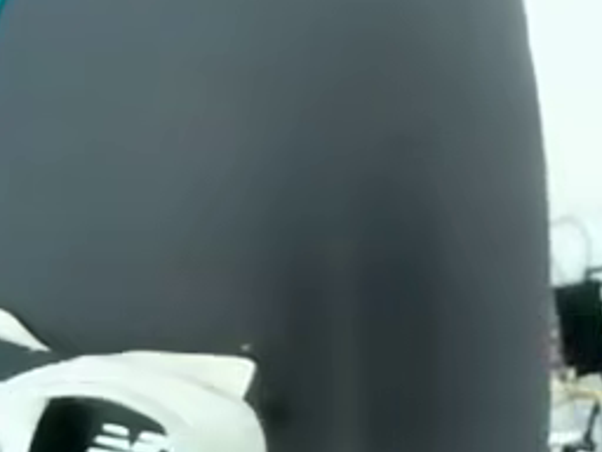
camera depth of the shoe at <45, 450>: 8.0 in.
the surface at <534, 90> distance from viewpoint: 11.5 in.
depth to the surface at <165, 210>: 10.7 in.
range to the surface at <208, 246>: 10.6 in.
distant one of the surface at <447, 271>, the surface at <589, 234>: The surface at <589, 234>.
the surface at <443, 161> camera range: 11.0 in.
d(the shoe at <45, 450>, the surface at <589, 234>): 42.9 in.
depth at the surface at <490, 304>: 10.3 in.
